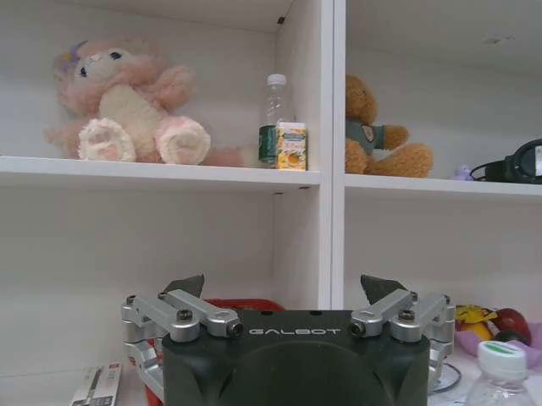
From where this photo was taken, how far away is pixel <345, 212>? Tell me briefly.
Answer: About 727 millimetres from the camera.
what is distance of pixel <61, 74> to the camera
Tell me briefly.
Answer: Somewhere near 558 millimetres.
From the camera, how far is pixel <49, 233>? Tell me briefly.
Answer: Estimated at 581 millimetres.
How far back from the lens is pixel <426, 212>? Answer in a sentence.
Answer: It's 780 millimetres away.
Compared with pixel <235, 252>, is pixel <530, 116> farther from the camera?
Answer: yes
How far from the camera would you say pixel <134, 270> is? Answer in a sentence.
Answer: Pixel <134, 270> sits about 615 millimetres away.
Using depth, how far is pixel <345, 212> from pixel <61, 74>? Answer in a sentence.
Answer: My estimate is 600 millimetres.
how far between pixel <426, 212> and pixel <235, 252>
Tell me briefly.
Answer: 463 millimetres
